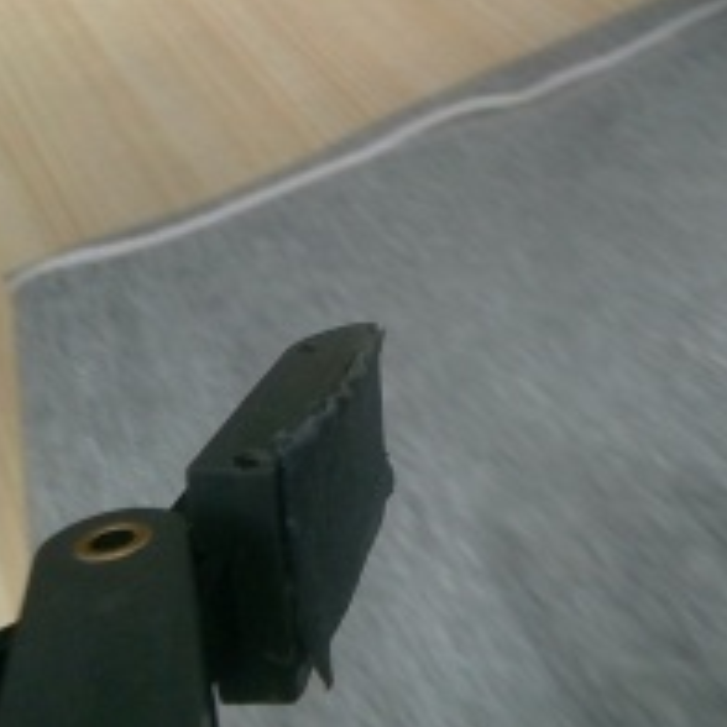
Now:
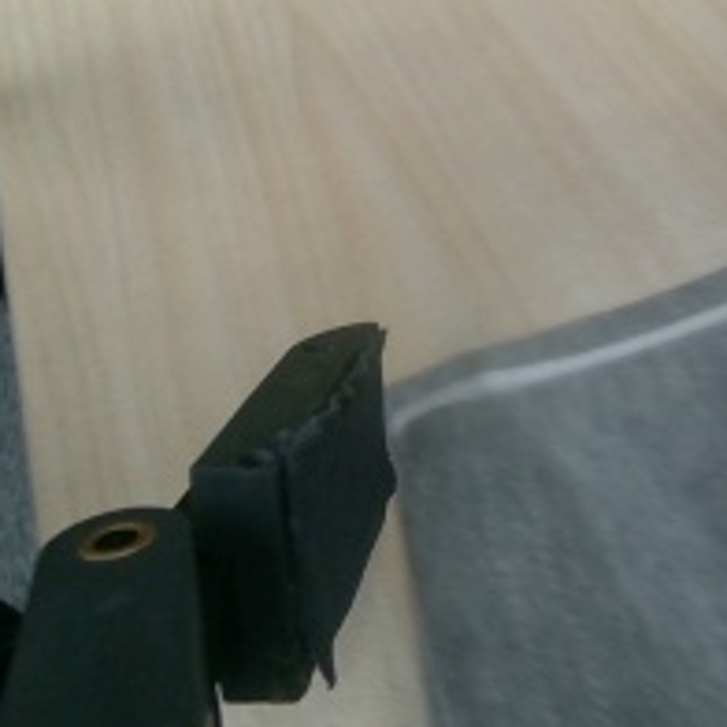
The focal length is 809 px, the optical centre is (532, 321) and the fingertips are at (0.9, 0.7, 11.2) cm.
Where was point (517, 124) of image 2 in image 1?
[101, 117]
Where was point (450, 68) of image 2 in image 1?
[55, 82]
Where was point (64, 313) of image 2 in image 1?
out of view
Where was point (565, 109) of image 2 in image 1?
[139, 103]
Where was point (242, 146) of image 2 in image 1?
out of view
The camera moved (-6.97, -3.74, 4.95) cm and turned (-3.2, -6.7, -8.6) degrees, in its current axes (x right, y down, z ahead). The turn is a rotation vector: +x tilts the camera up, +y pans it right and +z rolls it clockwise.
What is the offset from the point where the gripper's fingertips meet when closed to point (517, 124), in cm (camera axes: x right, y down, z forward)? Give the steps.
Same point in image 1: (101, 117)
Lens distortion: small
Corrected for the turn = (101, 117) rotated by (3.2, 6.7, 8.6) degrees = (246, 26)
Shift in x = 246 - 517 = -271 px
Pixels from centre = 246 - 532 = -286 px
Depth = (focal length * move right - pixels from centre * move ahead) / shift = (809 * (-6.97) - (-286) * 4.95) / (-271) = (-5638.73 - (-1415.7)) / (-271) = -4223.03 / (-271) = 15.6 cm
Right of the camera = (x - centre x) * depth / focal length = (517 - 532) * 15.6 / 809 = -0.3 cm
Down from the camera = (y - centre y) * depth / focal length = (124 - 321) * 15.6 / 809 = -3.8 cm
Offset = (right, down, depth) - fingertips = (-0.3, -3.8, 15.6) - (0.9, 0.7, 11.2) = (-1.2, -4.5, 4.4) cm
Between the fingers? no
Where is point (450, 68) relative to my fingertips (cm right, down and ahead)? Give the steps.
Same point in image 1: (55, 82)
Lens distortion: small
Corrected for the turn = (55, 82) rotated by (3.2, 6.7, 8.6) degrees = (208, -13)
Shift in x = 208 - 450 = -242 px
Pixels from centre = 208 - 532 = -324 px
Depth = (focal length * move right - pixels from centre * move ahead) / shift = (809 * (-6.97) - (-324) * 4.95) / (-242) = (-5638.73 - (-1603.8)) / (-242) = -4034.93 / (-242) = 16.7 cm
Right of the camera = (x - centre x) * depth / focal length = (450 - 532) * 16.7 / 809 = -1.7 cm
Down from the camera = (y - centre y) * depth / focal length = (68 - 321) * 16.7 / 809 = -5.2 cm
Offset = (right, down, depth) - fingertips = (-1.7, -5.2, 16.7) - (0.9, 0.7, 11.2) = (-2.6, -5.9, 5.5) cm
Between the fingers? no
